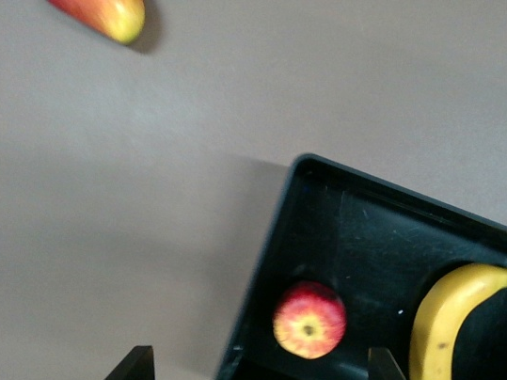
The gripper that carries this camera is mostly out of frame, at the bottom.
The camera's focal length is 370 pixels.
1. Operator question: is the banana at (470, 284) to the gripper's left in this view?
no
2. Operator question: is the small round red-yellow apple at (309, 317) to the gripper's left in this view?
no
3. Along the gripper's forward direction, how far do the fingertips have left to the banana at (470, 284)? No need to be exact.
0.19 metres
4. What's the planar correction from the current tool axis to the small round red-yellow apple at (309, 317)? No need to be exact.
0.03 metres to the right, 0.03 metres down
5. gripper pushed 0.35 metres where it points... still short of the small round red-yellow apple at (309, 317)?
no
